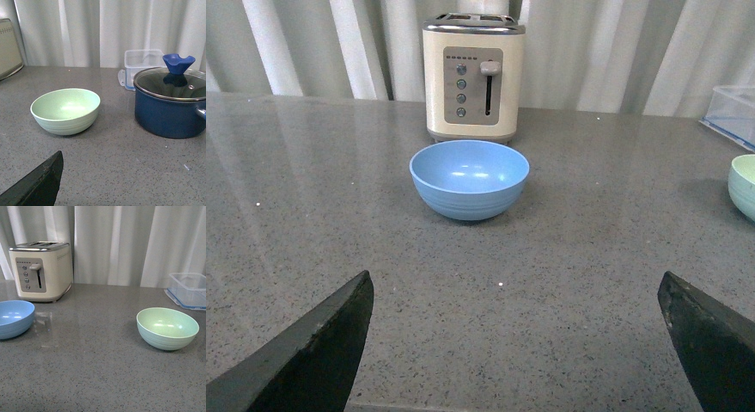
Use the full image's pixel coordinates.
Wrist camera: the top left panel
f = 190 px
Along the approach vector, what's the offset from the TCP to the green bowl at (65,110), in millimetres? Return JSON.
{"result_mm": 291}
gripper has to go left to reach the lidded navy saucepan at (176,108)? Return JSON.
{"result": false}
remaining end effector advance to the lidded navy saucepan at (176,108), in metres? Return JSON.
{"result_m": 0.204}
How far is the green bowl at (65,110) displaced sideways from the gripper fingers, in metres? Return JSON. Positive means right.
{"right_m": -0.133}
